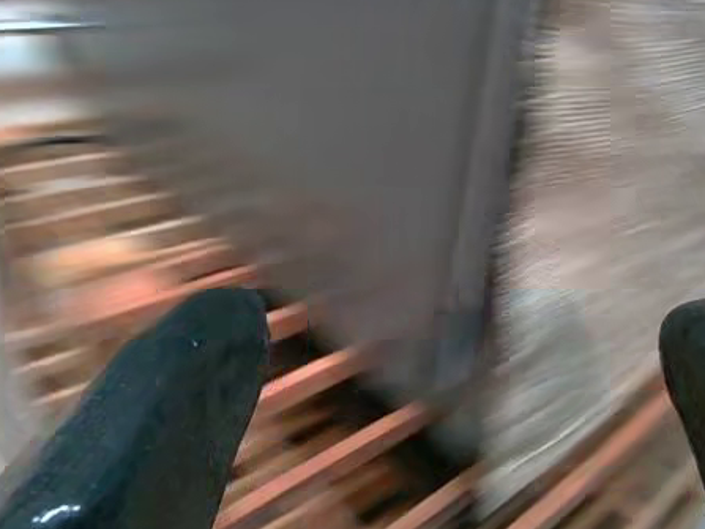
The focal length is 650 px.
quick check: the spot at pixel (207, 362) or the spot at pixel (335, 373) closer to cam? Reply in plain English.
The spot at pixel (207, 362) is closest.

quick check: the spot at pixel (204, 239) or the spot at pixel (513, 243) closer to cam? Reply in plain English.
The spot at pixel (513, 243) is closest.

quick check: the spot at pixel (10, 218) or the spot at pixel (164, 408) closer to cam? Reply in plain English.
The spot at pixel (164, 408) is closest.

What's the camera depth reading for the spot at pixel (185, 439)? Reply in plain English.
2.8 inches from the camera.

